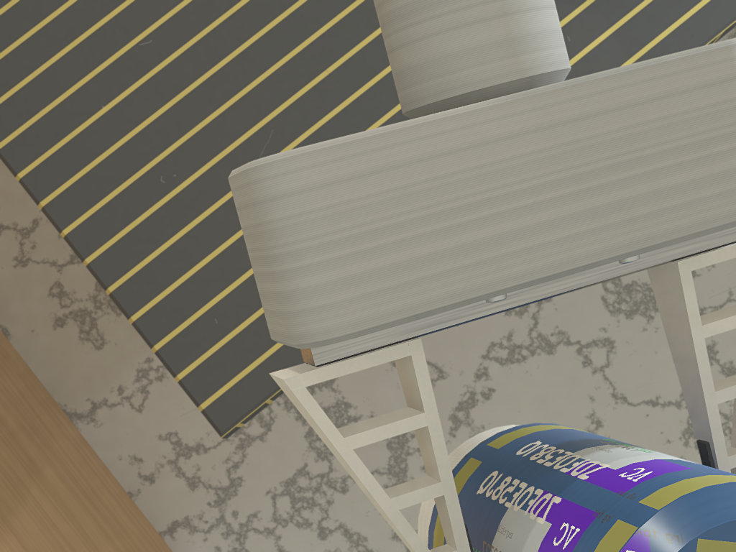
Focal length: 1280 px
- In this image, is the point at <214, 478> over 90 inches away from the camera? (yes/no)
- no
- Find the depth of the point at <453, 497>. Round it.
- From where the picture was taken, the point at <453, 497> is about 12 inches away.
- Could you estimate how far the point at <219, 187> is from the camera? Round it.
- Along the camera's viewing axis, the point at <219, 187> is 24 inches out.
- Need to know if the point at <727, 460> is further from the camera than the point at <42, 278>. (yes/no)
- no
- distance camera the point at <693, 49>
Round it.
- The distance from the camera to the point at <693, 49> is 12 inches.
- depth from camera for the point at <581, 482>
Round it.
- In this image, the depth of the point at <581, 482> is roughly 11 inches.
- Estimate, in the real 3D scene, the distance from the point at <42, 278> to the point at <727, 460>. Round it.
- Between the point at <42, 278> and the point at <727, 460>, the distance is 47 inches.
